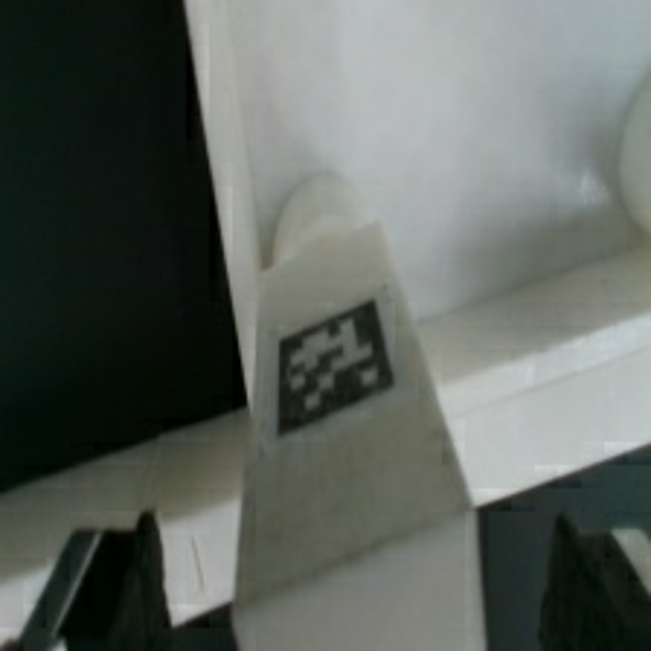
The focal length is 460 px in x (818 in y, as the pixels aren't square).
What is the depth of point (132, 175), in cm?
14.1
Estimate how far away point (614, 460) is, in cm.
18.2
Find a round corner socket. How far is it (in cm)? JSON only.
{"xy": [324, 207], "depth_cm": 12.7}
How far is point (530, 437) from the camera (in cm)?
14.3
